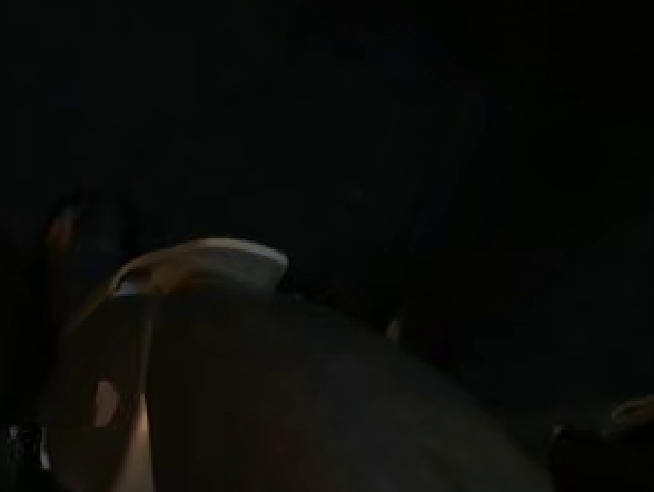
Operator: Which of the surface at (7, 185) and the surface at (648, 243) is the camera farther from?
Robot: The surface at (648, 243) is the farther one.
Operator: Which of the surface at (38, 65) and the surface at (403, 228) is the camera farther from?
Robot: The surface at (403, 228) is the farther one.
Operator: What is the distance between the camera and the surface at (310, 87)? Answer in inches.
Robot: Roughly 25.9 inches from the viewpoint.
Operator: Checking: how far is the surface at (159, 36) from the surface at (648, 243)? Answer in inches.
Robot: ~17.6 inches
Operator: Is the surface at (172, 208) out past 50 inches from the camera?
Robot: no
